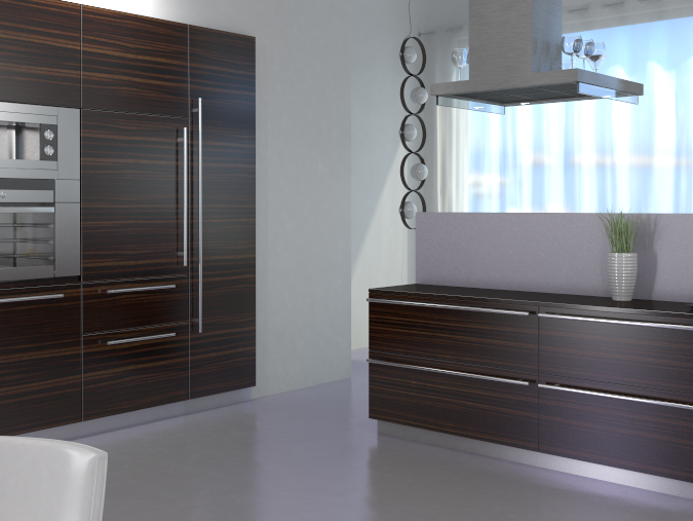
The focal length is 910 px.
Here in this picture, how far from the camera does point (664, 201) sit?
7.69 meters

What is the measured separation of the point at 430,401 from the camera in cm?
513

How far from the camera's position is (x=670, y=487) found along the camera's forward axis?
4.36 m

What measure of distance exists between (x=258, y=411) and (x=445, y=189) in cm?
385

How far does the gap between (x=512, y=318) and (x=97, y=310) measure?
2366 mm

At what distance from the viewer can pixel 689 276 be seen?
4.66m

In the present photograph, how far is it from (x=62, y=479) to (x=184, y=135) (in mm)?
3864

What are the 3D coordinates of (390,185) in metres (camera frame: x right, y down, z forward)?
(0.43, -0.74, 8.91)

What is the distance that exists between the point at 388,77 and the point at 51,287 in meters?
4.72

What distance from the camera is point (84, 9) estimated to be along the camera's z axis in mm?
5104

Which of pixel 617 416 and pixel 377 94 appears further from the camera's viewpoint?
pixel 377 94

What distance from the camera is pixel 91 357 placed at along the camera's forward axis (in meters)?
5.26

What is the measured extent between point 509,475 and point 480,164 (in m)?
4.66

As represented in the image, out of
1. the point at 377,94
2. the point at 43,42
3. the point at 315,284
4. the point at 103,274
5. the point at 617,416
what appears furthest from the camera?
the point at 377,94

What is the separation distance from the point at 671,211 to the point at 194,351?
418 cm

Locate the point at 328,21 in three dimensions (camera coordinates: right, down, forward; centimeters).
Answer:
(-14, -181, 681)

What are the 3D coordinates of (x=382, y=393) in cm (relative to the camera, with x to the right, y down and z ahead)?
(21, 77, 535)

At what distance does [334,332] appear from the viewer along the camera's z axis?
7.01 metres

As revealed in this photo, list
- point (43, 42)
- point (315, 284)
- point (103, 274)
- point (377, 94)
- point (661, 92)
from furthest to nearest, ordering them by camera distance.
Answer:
1. point (377, 94)
2. point (661, 92)
3. point (315, 284)
4. point (103, 274)
5. point (43, 42)

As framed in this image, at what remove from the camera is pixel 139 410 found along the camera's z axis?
5603 millimetres

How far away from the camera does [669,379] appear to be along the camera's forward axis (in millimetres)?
4270

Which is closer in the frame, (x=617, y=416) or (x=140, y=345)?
(x=617, y=416)

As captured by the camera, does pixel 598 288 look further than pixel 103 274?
No
